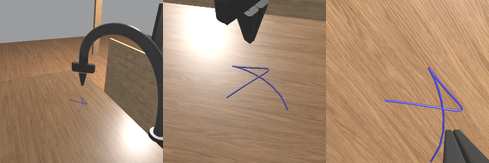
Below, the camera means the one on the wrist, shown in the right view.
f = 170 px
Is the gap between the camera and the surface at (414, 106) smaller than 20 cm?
No.
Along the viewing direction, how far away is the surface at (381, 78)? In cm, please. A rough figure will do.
Roughly 26 cm.
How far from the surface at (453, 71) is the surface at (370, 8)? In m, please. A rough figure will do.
Roughly 0.14 m.
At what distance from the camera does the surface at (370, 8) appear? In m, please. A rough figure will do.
Roughly 0.23 m.
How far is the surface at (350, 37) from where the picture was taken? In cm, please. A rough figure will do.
Roughly 24 cm.
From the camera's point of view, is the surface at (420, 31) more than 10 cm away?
Yes.
